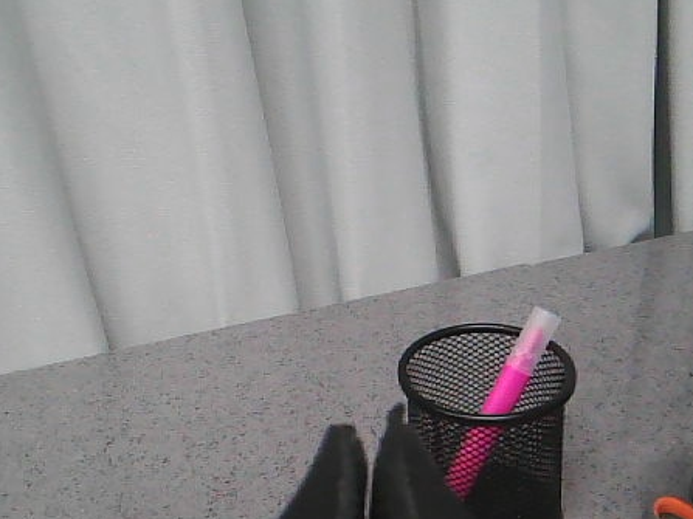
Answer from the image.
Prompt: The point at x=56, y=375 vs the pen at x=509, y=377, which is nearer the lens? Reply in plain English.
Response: Should be the pen at x=509, y=377.

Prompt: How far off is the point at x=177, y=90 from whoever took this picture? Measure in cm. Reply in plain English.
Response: It's 56.6 cm away.

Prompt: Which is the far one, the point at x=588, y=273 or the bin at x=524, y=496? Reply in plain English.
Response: It would be the point at x=588, y=273.

